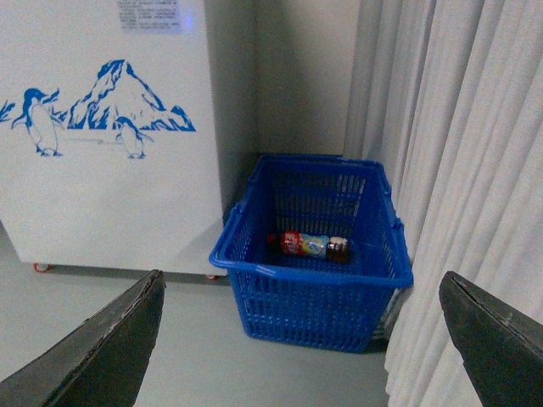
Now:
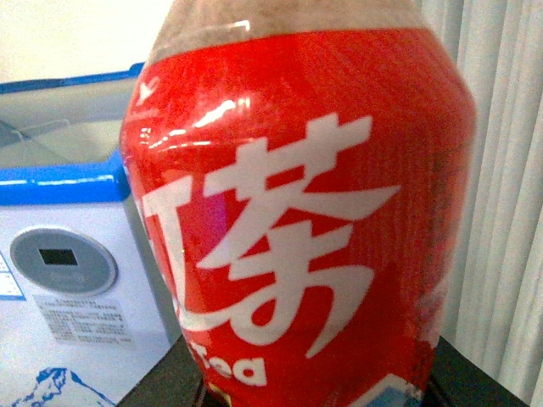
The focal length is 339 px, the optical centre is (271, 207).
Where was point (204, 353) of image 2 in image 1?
moved
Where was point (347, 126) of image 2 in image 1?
out of view
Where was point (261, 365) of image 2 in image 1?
out of view
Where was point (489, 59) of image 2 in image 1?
out of view
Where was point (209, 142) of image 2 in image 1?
out of view
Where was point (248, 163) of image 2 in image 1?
out of view
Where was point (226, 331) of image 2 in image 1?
moved
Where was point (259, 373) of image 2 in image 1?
out of view
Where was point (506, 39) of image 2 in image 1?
out of view
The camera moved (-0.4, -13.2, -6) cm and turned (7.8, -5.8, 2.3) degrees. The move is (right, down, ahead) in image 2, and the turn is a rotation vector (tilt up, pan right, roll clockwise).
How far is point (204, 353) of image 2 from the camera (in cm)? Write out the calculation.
In image 1: it moved, so can't triangulate
Estimated depth: about 6.8 cm
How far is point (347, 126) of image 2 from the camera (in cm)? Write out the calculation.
In image 1: out of view, so can't triangulate
Estimated depth: about 5.0 cm
